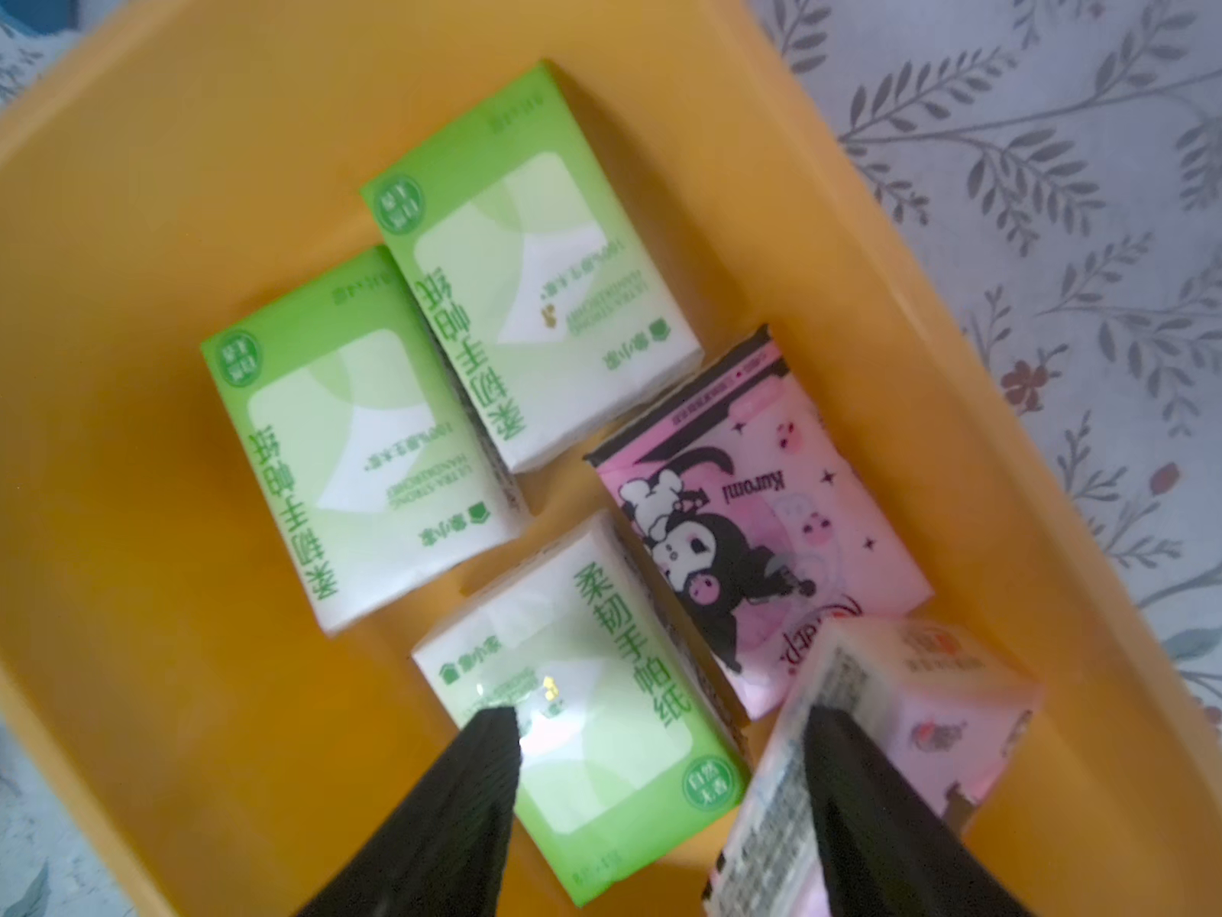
Input: For the green tissue packet at pixel (388, 485), is its width over 10cm?
Output: Nope
Input: Estimate the physical length of the green tissue packet at pixel (388, 485) from the picture.
Output: Judging from the image, the green tissue packet at pixel (388, 485) is about 7.0cm long.
Input: What depth does the camera see the storage box at pixel (154, 196) at?
Output: The estimated depth of the storage box at pixel (154, 196) from the camera is 10.2cm.
Input: How far is the pink packet at pixel (760, 523) from where the picture was taken?
Output: The photo places the pink packet at pixel (760, 523) at a depth of 11.8cm.
